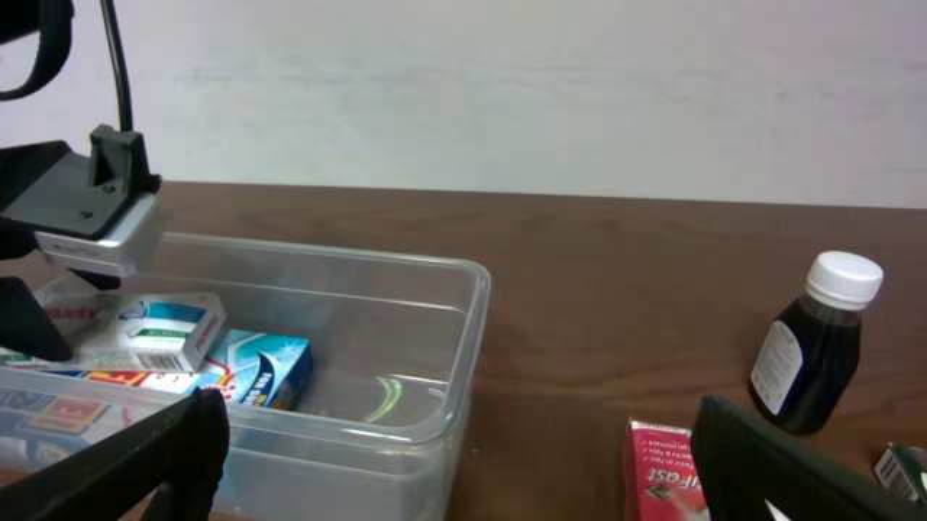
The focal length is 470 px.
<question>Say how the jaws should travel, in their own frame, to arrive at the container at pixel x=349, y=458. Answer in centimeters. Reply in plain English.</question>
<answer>The hand-frame displacement from the fingertips to the container at pixel x=349, y=458 is 4.5 centimeters left, 8.2 centimeters down and 6.8 centimeters forward.</answer>
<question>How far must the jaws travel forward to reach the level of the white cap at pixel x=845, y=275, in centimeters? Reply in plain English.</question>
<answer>Depth-wise, along the approach, the white cap at pixel x=845, y=275 lies in front of the fingers by 14.8 centimeters.</answer>
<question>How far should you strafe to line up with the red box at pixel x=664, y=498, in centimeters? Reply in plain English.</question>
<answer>The sideways correction needed to align the end effector with the red box at pixel x=664, y=498 is 9.7 centimeters right.</answer>
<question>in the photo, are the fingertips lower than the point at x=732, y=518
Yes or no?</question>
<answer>No.</answer>
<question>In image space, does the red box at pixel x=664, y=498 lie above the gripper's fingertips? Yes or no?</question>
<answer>No.</answer>
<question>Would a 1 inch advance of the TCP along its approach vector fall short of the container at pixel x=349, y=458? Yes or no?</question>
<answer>Yes</answer>
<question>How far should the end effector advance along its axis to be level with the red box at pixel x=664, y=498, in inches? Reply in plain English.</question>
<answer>Depth-wise, along the approach, the red box at pixel x=664, y=498 lies in front of the fingers by 3.3 inches.</answer>
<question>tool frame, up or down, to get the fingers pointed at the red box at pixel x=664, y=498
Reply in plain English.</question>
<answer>For pointing at the red box at pixel x=664, y=498, the required vertical shift in the gripper's own frame is down.</answer>
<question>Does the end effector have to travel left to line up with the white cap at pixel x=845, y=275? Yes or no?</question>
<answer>No</answer>
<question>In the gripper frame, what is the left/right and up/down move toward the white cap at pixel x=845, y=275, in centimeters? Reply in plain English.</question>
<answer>To line the gripper up with the white cap at pixel x=845, y=275 in its own frame, it should move 20.2 centimeters right and 3.8 centimeters down.</answer>
